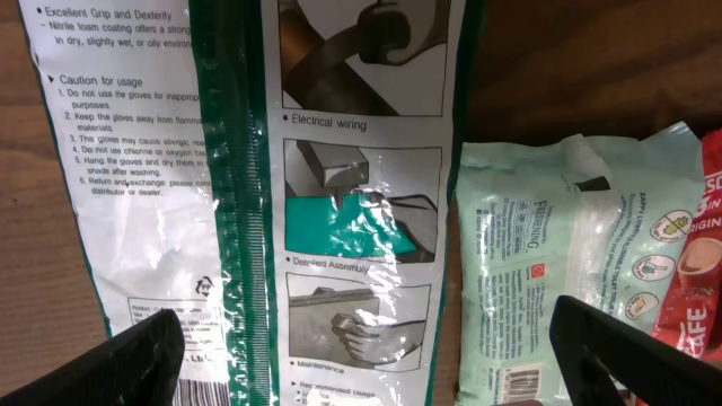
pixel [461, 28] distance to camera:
10.4cm
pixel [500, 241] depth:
12.7cm
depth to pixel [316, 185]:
11.6cm
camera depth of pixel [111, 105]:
11.2cm
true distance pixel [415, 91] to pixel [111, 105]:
9.3cm
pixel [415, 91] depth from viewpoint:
10.6cm
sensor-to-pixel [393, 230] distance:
11.9cm
